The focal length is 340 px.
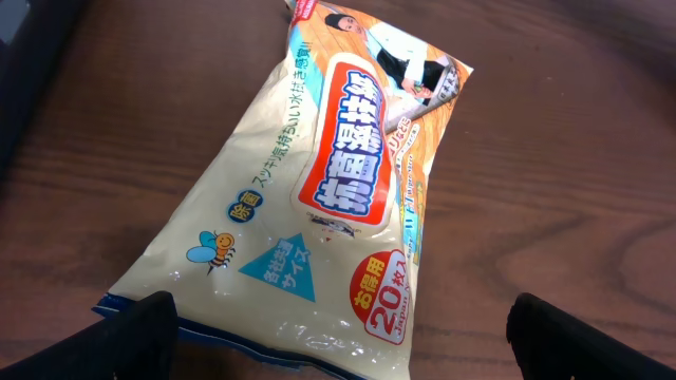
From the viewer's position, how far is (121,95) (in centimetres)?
20.4

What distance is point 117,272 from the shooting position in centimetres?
16.7

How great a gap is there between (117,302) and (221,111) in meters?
0.13

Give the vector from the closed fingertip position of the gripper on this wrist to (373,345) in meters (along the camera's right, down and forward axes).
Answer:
(0.014, 0.029, 0.043)

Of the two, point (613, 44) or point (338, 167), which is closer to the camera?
point (338, 167)

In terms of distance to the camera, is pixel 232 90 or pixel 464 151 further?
pixel 464 151

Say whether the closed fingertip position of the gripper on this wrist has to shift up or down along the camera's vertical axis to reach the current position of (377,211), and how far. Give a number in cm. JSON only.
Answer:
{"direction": "up", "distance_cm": 2.4}

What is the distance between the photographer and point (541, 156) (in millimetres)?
259

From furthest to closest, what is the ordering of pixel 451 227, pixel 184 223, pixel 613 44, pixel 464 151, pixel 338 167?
pixel 613 44
pixel 464 151
pixel 451 227
pixel 338 167
pixel 184 223

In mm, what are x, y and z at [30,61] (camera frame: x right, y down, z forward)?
(-165, -69, 180)

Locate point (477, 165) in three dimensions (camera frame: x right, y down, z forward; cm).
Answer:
(9.7, -1.8, 24.3)

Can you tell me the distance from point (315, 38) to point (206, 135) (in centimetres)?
8.6

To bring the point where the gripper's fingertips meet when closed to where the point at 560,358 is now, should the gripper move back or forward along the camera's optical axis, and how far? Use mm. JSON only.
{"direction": "back", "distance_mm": 23}

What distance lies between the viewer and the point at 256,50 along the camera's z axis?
0.786ft

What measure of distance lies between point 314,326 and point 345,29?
0.532ft

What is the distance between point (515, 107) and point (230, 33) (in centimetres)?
22.6

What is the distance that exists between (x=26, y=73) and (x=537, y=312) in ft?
0.82

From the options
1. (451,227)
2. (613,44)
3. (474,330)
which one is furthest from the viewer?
(613,44)

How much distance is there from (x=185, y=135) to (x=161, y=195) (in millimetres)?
40

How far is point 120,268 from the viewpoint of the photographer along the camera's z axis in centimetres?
16.8

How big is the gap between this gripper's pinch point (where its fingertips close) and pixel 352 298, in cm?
5.1

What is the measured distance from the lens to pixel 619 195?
0.26 meters

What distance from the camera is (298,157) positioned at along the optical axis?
17.5 cm

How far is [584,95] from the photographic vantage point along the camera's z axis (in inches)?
11.77

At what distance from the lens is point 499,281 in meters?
0.21

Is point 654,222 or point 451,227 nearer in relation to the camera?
point 451,227

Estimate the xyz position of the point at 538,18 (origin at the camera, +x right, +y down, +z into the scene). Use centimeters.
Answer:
(19.2, -16.8, 33.0)
